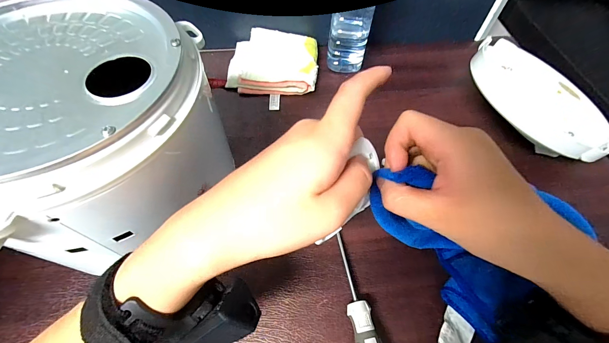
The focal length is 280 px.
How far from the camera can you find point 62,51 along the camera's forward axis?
0.205 meters

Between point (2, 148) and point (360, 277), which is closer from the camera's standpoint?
point (2, 148)

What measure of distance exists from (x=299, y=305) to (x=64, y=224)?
214 millimetres

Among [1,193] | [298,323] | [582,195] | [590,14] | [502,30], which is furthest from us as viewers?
[590,14]

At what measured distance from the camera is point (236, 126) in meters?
0.414

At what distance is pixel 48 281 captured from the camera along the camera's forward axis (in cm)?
32.7

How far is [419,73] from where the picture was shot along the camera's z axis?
0.486 m

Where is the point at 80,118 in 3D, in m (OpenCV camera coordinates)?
(-0.138, -0.032, 0.172)

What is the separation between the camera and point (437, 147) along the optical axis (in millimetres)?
167

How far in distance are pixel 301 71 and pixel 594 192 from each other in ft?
1.429

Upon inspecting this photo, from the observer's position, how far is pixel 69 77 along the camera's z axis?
190 millimetres

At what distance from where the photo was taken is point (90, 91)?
186 millimetres

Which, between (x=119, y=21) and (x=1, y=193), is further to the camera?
(x=119, y=21)

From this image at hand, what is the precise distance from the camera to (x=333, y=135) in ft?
0.508

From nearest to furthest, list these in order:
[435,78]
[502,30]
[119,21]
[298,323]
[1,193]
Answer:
[1,193]
[119,21]
[298,323]
[435,78]
[502,30]

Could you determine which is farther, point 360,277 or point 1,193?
point 360,277

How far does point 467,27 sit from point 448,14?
48mm

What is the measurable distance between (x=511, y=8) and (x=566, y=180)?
147.8 cm

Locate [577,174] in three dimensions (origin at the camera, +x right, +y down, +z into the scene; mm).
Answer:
(365, 4, 374)

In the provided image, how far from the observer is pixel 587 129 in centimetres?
37.2

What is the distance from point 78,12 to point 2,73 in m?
0.077

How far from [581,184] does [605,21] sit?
1.502 metres

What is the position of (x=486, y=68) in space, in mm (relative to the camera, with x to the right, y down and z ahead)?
(267, -152, 410)
